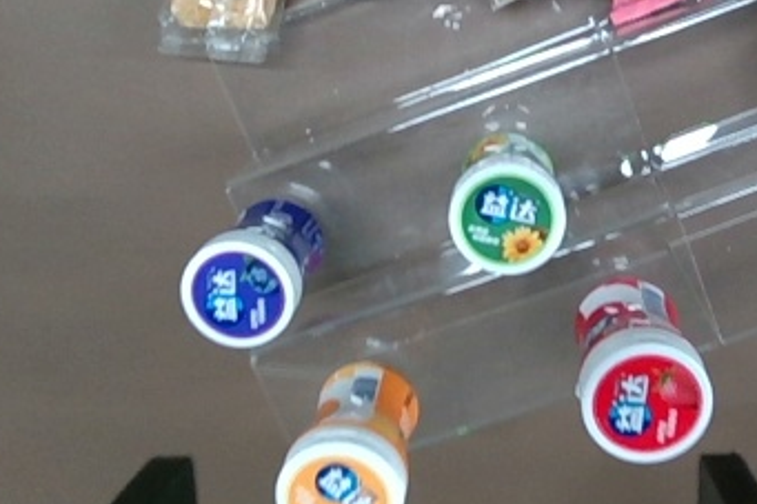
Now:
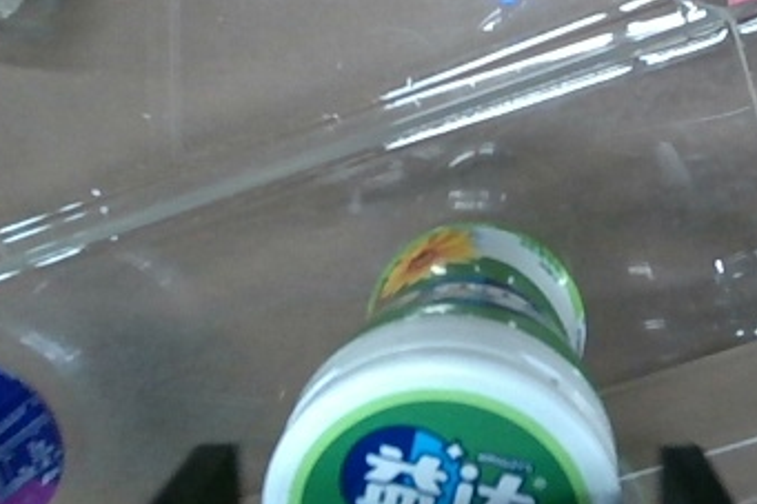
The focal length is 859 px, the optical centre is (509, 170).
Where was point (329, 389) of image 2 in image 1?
[470, 176]
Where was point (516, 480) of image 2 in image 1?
[531, 202]
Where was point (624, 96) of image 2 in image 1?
[568, 78]
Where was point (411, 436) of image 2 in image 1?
[498, 188]
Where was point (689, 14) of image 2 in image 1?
[598, 38]
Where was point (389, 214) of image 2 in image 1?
[454, 139]
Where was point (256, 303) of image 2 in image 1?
[384, 188]
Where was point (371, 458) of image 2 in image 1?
[485, 196]
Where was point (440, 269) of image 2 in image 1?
[495, 147]
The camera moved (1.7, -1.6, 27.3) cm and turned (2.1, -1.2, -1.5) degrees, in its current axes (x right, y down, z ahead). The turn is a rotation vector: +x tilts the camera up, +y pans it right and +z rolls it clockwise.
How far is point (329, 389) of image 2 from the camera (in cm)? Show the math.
In image 1: (470, 176)
Lens distortion: small
Without the rotation = (470, 176) rotated by (-2.1, 1.2, 1.5) degrees = (487, 207)
Parallax in y = 207 − 389 = -182 px
Pixels from centre = 207 − 170 = 37 px
Depth = (focal length × move down − pixels from centre × move ahead) ÷ parallax = (859 × (-1.6) − 37 × 27.3) ÷ (-182) = (-1374.4 − 1010.1) ÷ (-182) = -2384.5 ÷ (-182) = 13.1 cm
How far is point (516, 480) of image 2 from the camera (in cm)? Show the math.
In image 1: (531, 202)
Lens distortion: small
Without the rotation = (531, 202) rotated by (-2.1, 1.2, 1.5) degrees = (548, 234)
Parallax in y = 234 − 480 = -246 px
Pixels from centre = 234 − 170 = 64 px
Depth = (focal length × move down − pixels from centre × move ahead) ÷ parallax = (859 × (-1.6) − 64 × 27.3) ÷ (-246) = (-1374.4 − 1747.2) ÷ (-246) = -3121.6 ÷ (-246) = 12.7 cm
